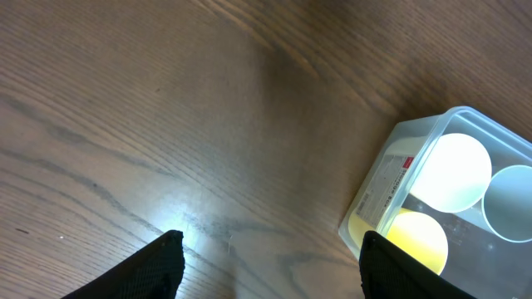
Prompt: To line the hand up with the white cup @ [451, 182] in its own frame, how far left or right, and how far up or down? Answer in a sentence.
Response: The alignment correction needed for the white cup @ [451, 182] in the gripper frame is 17.5 cm right and 6.7 cm down.

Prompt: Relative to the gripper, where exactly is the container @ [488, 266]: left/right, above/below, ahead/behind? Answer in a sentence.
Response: The fingertips need to go 29.8 cm right, 22.8 cm down and 18.5 cm forward.

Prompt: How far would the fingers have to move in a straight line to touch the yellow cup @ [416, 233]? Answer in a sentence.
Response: Distance is 22.0 cm.

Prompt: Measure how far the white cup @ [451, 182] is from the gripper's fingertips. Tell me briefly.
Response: Something like 23.7 cm.

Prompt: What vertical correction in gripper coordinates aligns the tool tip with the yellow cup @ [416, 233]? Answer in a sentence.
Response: For the arm to point straight at the yellow cup @ [416, 233], its up/down shift in the tool frame is 11.2 cm down.

